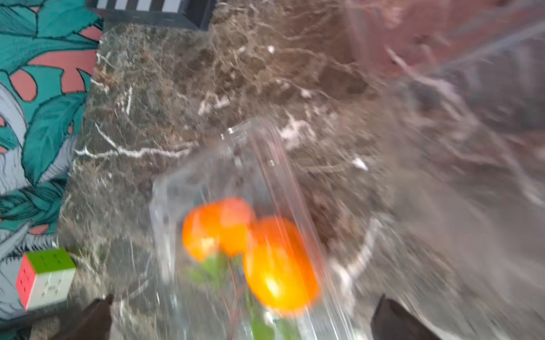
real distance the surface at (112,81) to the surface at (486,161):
45.9 cm
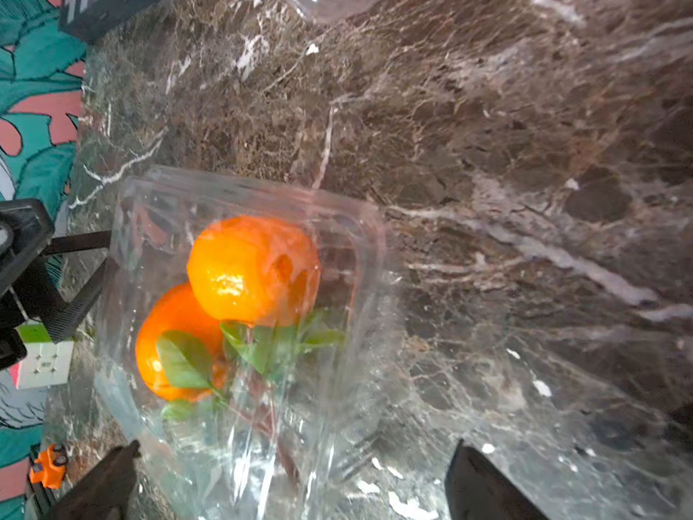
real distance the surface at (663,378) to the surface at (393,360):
8.6 cm
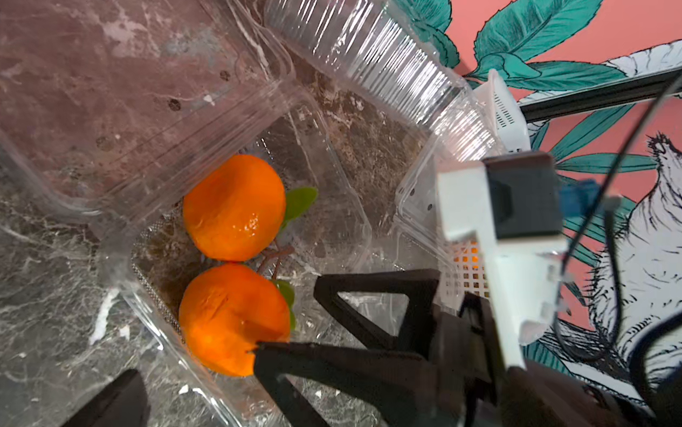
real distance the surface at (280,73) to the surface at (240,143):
8.0 cm
